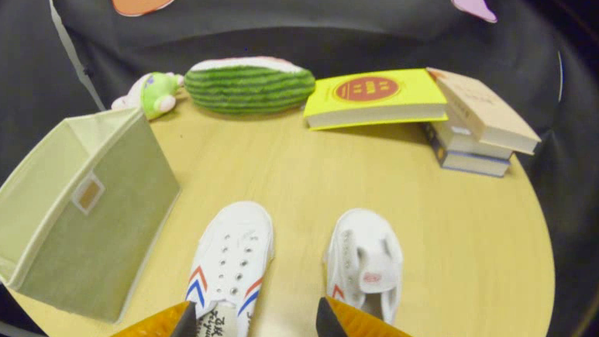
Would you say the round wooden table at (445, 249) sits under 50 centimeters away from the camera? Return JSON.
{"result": true}
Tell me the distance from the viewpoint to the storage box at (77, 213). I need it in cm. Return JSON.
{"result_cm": 15.9}
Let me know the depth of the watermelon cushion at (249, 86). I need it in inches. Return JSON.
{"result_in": 18.0}
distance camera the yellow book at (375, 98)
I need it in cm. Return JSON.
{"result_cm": 43.7}
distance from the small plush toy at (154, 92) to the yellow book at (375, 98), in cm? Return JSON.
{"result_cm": 49.1}
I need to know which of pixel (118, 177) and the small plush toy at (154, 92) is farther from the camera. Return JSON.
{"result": "small plush toy at (154, 92)"}
